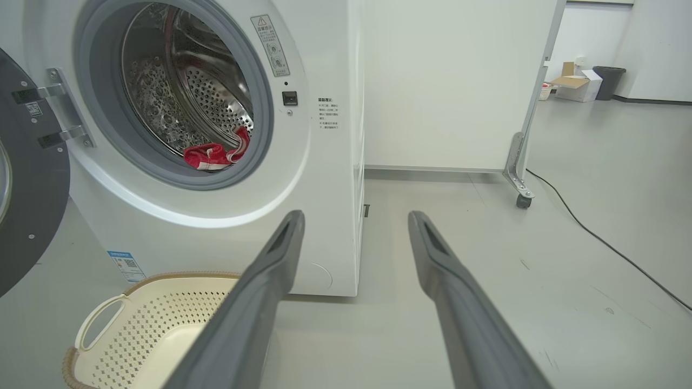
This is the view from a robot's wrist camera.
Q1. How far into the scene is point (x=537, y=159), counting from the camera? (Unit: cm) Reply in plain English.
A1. Measured from the camera, point (x=537, y=159) is 124 cm away.

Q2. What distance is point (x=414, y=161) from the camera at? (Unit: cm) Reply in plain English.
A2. As far as I can tell, point (x=414, y=161) is 104 cm from the camera.

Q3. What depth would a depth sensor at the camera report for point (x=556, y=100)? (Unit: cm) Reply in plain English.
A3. The distance from the camera to point (x=556, y=100) is 227 cm.

